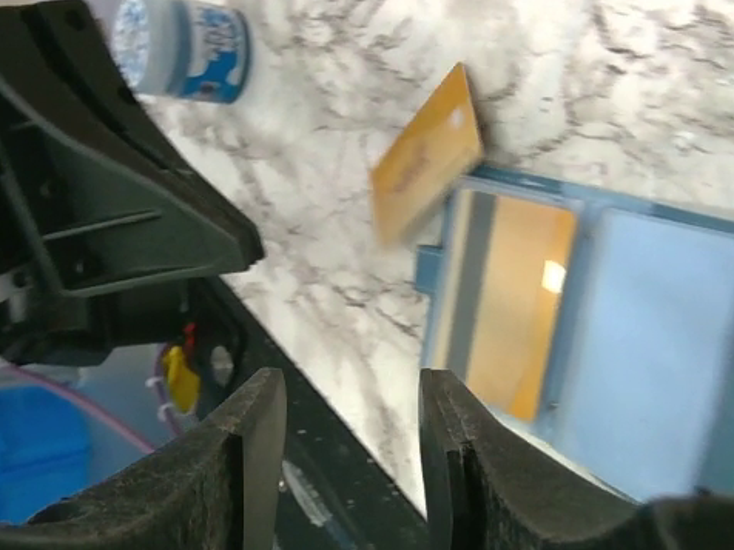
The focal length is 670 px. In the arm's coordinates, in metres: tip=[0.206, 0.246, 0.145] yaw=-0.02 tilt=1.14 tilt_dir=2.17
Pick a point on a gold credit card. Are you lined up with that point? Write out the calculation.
Gold credit card: at (435, 151)
Where the gripper would land if lowered straight down: (642, 340)
Offset right in the image ≈ -0.105 m
Offset up in the image ≈ 0.078 m
Image right, in the arm's axes = (cos(yaw), sin(yaw)) = (cos(-0.02), sin(-0.02)) = (1.000, -0.020)
Image up, in the arm's axes = (-sin(yaw), cos(yaw)) = (0.020, 1.000)
Move = offset right * image right + offset up * image up = -0.105 * (1.000, -0.020) + 0.078 * (0.020, 1.000) = (-0.103, 0.080) m
Target = tip + move = (0.206, 0.246) + (-0.103, 0.080) = (0.103, 0.326) m
Length of the move = sqrt((-0.103)^2 + 0.080^2) = 0.130 m
Lined up (within 0.02 m)? 0.130 >= 0.02, so no
